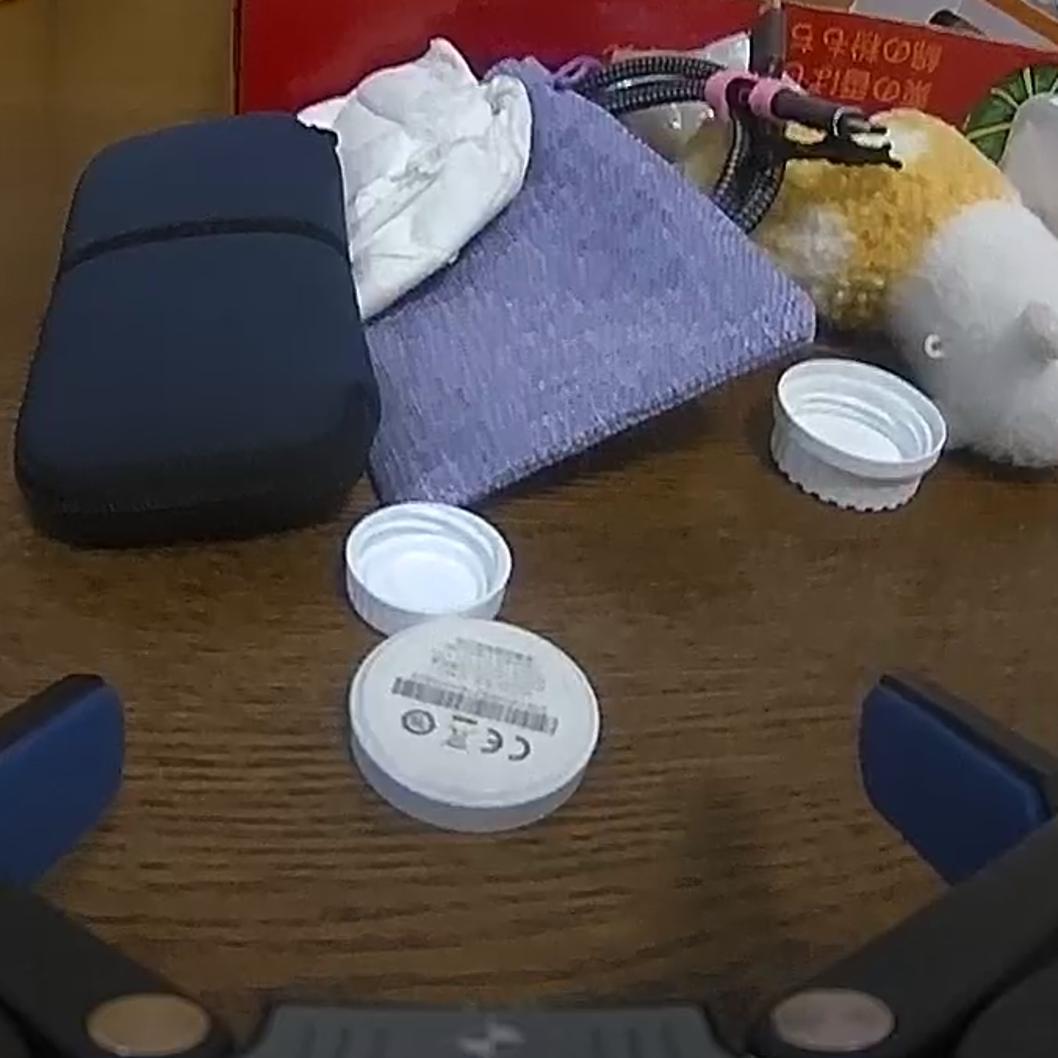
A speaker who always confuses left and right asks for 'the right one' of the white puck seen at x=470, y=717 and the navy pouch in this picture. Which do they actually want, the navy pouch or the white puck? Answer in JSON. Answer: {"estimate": "the navy pouch"}
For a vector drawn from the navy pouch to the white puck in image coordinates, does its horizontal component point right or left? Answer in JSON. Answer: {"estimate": "right"}
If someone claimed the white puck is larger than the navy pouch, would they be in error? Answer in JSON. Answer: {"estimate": "yes"}
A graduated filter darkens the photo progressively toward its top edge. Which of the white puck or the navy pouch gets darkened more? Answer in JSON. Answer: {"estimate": "the navy pouch"}
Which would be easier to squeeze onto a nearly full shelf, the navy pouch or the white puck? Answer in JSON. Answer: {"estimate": "the white puck"}
